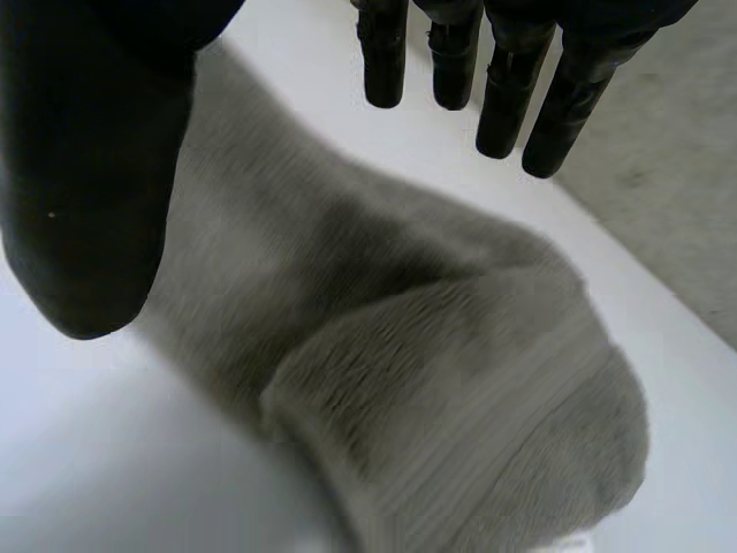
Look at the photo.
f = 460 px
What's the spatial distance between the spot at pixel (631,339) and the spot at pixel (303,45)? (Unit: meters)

0.530 metres

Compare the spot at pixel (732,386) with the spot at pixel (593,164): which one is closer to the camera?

the spot at pixel (732,386)

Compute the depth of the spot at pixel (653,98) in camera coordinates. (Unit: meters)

0.555 metres

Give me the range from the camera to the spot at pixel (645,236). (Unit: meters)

0.593 metres

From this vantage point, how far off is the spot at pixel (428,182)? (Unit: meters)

0.523 metres

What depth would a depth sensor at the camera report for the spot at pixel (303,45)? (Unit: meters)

0.576 metres

